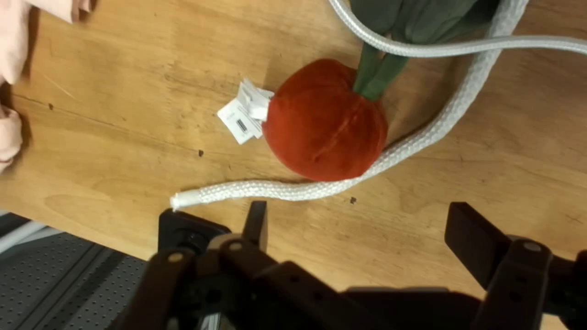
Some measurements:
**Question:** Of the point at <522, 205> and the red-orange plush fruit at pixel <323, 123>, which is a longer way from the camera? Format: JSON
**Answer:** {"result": "point at <522, 205>"}

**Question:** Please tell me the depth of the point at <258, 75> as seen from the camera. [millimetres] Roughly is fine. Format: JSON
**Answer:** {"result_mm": 259}

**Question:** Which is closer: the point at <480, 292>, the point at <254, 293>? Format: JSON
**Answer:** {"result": "point at <254, 293>"}

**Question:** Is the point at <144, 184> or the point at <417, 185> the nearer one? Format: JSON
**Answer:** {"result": "point at <417, 185>"}

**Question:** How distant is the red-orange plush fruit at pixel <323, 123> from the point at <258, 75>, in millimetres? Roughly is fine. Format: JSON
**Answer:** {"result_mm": 93}

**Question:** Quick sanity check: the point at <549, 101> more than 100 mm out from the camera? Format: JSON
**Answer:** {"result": true}

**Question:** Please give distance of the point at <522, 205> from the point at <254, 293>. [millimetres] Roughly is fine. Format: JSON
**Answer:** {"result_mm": 239}

